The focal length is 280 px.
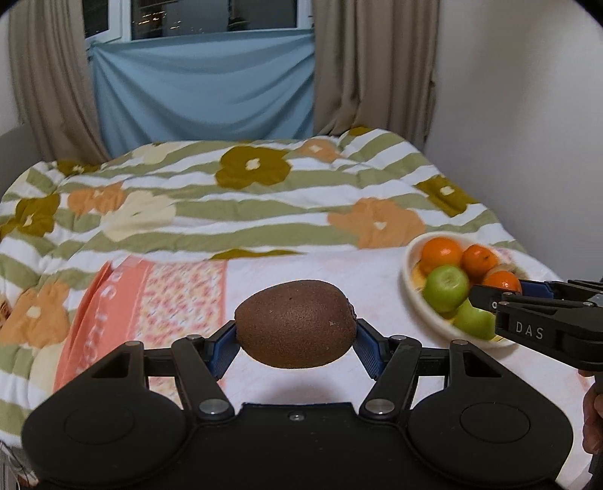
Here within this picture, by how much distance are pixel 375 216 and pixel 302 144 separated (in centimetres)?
58.6

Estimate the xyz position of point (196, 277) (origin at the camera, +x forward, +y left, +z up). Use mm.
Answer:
(343, 129, -18)

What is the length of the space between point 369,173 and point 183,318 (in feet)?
2.59

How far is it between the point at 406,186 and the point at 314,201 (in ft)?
1.04

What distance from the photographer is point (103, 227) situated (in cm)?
70.1

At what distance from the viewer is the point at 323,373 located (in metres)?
0.25

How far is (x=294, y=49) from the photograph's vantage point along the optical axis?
1102 mm

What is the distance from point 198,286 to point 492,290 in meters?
0.31

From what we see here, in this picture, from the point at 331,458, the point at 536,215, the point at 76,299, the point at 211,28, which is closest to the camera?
the point at 331,458

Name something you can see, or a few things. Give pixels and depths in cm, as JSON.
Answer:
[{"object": "brown kiwi", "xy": [296, 323], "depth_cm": 12.7}, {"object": "pink sheet", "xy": [309, 271], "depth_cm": 35.7}, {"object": "white bowl", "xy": [409, 283], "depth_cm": 29.8}]

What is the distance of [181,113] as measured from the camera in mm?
1206

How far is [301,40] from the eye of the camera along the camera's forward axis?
42.14 inches

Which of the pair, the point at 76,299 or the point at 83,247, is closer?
the point at 76,299

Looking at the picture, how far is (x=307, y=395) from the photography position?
0.777ft

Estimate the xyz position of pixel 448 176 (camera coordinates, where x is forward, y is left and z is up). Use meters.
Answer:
(1.240, -0.769, 0.441)

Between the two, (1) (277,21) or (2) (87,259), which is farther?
(1) (277,21)

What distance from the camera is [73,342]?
21.3cm

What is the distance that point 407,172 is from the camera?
100.8 centimetres
